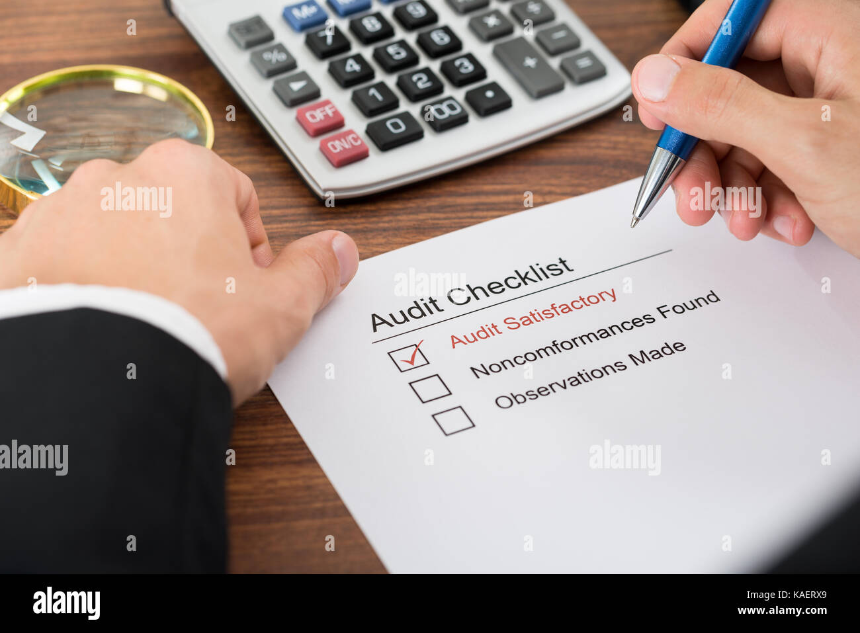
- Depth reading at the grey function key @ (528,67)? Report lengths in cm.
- 35 cm.
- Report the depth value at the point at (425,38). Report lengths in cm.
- 35 cm.
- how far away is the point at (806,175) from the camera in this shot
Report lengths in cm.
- 31 cm.
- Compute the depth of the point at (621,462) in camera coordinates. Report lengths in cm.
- 28 cm.
